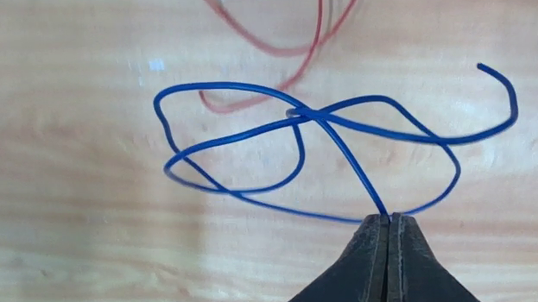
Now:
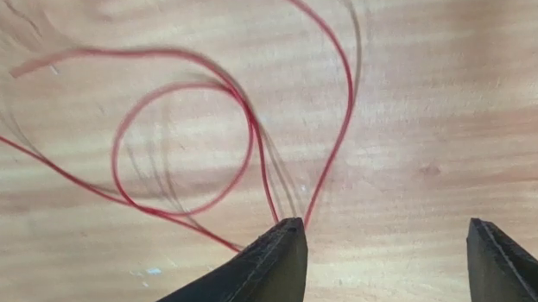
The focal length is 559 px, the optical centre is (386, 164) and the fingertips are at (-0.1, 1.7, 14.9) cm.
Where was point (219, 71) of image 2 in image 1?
out of view
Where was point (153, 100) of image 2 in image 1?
out of view
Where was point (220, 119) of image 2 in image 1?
out of view
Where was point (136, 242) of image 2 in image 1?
[149, 28]
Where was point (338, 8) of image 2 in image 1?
out of view
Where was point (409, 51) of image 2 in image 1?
out of view
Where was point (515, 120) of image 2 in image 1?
out of view
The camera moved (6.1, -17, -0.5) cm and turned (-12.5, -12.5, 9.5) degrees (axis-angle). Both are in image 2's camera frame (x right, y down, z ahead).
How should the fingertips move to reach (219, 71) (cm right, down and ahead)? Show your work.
Same point in image 1: out of view, so can't triangulate
Depth by eye ≈ 25.2 cm
Right of the camera = (x - centre x) · depth / focal length = (219 - 386) · 25.2 / 559 = -7.5 cm
Down from the camera = (y - centre y) · depth / focal length = (71 - 164) · 25.2 / 559 = -4.2 cm
Offset = (right, down, depth) - fingertips = (-7.5, -4.2, 25.2) - (-0.1, 1.7, 14.9) = (-7.4, -5.9, 10.3) cm
Between the fingers? no
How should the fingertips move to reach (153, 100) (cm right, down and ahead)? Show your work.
Same point in image 1: out of view, so can't triangulate
Depth by eye ≈ 26.6 cm
Right of the camera = (x - centre x) · depth / focal length = (153 - 386) · 26.6 / 559 = -11.1 cm
Down from the camera = (y - centre y) · depth / focal length = (100 - 164) · 26.6 / 559 = -3.0 cm
Offset = (right, down, depth) - fingertips = (-11.1, -3.0, 26.6) - (-0.1, 1.7, 14.9) = (-11.0, -4.7, 11.7) cm
Between the fingers? no
